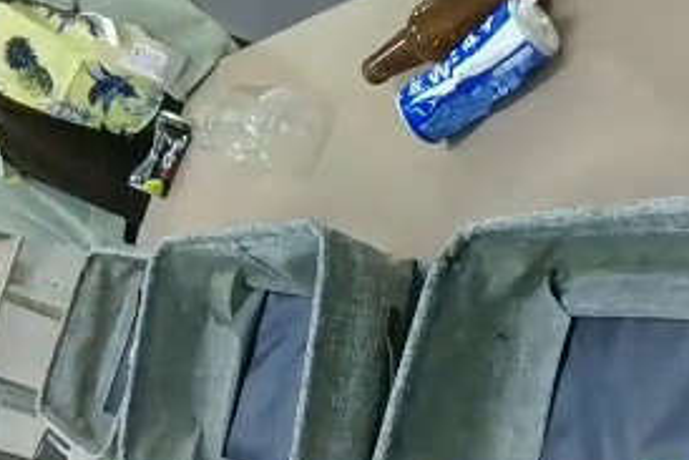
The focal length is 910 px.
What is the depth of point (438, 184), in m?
0.70
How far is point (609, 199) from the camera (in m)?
0.55
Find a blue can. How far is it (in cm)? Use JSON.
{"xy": [514, 41], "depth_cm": 61.1}
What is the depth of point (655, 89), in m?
0.55
